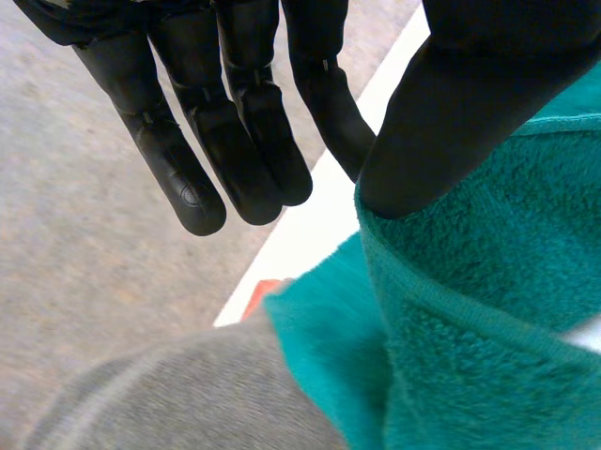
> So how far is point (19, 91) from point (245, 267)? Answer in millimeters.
406
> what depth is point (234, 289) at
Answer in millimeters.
633
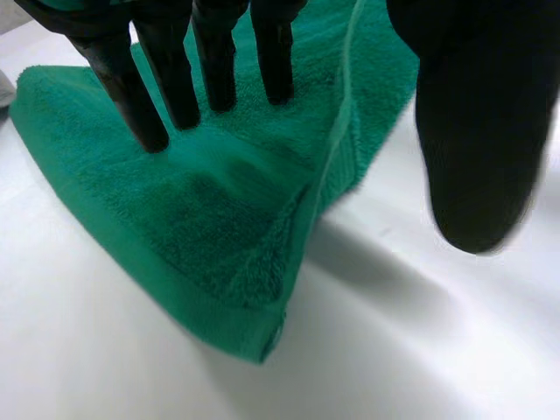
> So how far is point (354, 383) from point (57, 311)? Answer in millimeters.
168
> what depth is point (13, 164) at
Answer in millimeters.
281
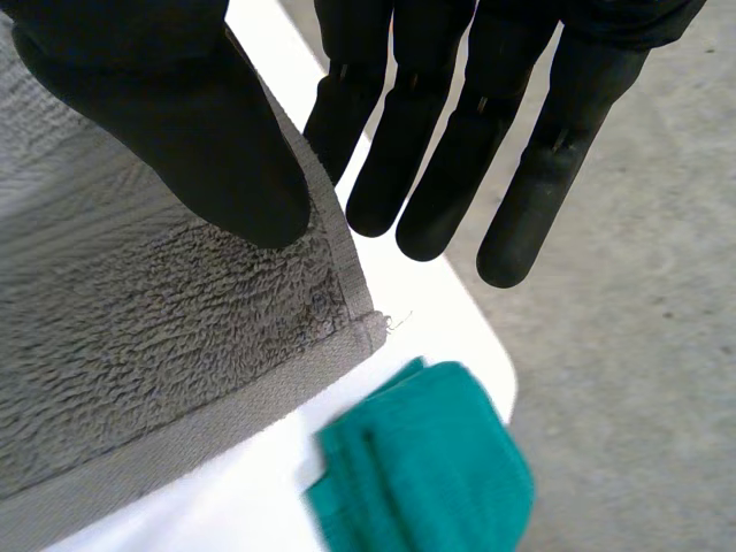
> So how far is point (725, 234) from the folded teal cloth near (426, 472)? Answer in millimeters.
451
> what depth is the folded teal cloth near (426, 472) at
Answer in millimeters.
307
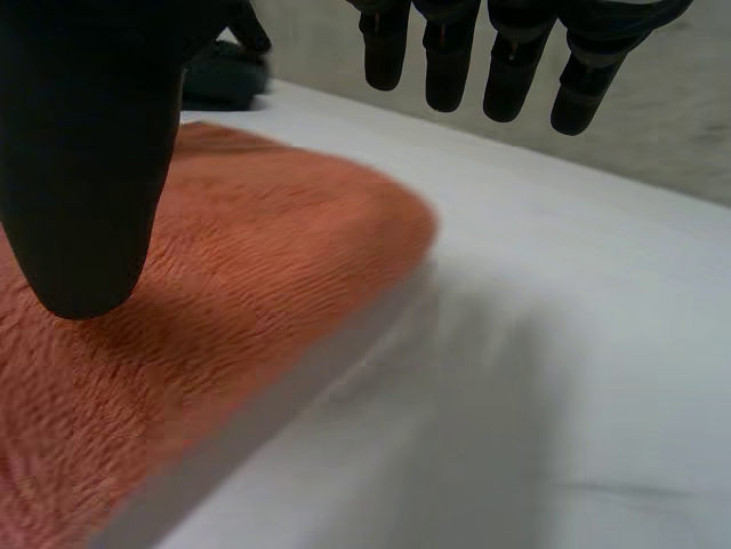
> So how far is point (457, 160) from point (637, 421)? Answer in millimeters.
371
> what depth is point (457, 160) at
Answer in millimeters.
502
